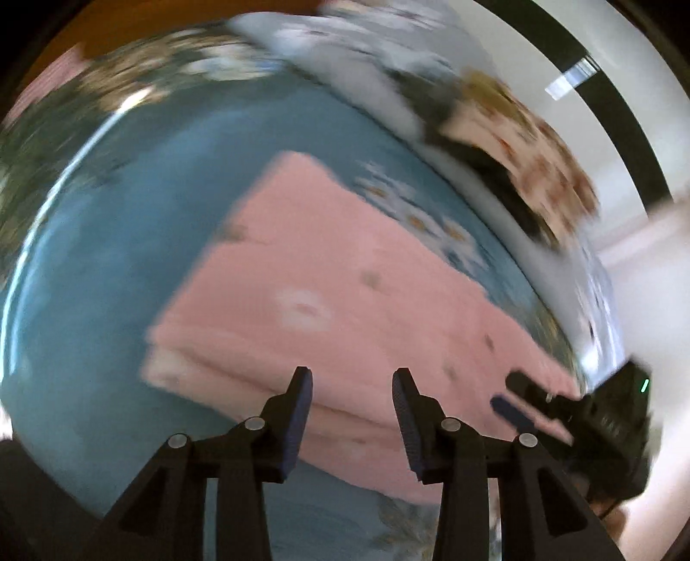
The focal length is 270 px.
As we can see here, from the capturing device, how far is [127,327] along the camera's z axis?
0.544ft

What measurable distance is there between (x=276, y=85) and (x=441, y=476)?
20.02 inches

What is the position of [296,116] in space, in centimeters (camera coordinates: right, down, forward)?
(-7.5, -25.8, 31.7)

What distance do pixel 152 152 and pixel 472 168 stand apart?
44.7 centimetres

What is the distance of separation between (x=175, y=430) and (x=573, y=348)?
0.73 meters

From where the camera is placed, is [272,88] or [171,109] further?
[272,88]

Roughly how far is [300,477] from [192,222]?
0.24 metres

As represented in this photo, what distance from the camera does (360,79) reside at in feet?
1.17

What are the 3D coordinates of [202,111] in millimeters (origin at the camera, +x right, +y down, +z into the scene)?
(-202, -253, 262)

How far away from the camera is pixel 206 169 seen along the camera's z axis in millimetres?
237

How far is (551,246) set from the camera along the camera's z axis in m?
0.37

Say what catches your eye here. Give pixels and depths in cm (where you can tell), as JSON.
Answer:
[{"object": "pink fleece garment", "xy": [345, 311]}, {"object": "blue floral bedspread", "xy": [130, 259], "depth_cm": 18.3}]

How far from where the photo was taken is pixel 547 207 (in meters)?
0.33

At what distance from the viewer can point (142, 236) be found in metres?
0.19

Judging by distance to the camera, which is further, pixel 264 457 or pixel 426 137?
pixel 426 137

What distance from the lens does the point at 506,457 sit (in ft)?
0.20

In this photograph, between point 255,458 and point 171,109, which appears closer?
point 255,458

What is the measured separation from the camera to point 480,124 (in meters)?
0.31
